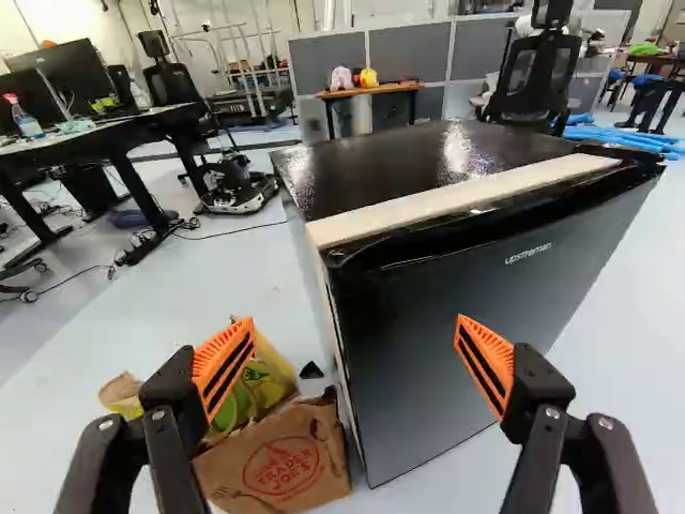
When the yellow-and-green bag at (262, 381) and the spot at pixel (87, 399) are compared by camera distance, the farther is the spot at pixel (87, 399).
The z-distance from the camera to the spot at pixel (127, 375) is 0.7 m.
The spot at pixel (622, 135) appears at a camera distance of 2.4 m.
Depth-wise, of the spot at pixel (197, 190) and the spot at pixel (643, 222), the nearer is the spot at pixel (643, 222).
The spot at pixel (502, 165) has a depth from the camera of 0.3 m.
distance from the spot at pixel (502, 165) to the yellow-and-green bag at (262, 381) is roughly 0.8 m
As the crow flies, the spot at pixel (643, 222) to the spot at pixel (197, 190) is 3.3 m.
As far as I can tell, the spot at pixel (152, 277) is 1.6 m from the camera.
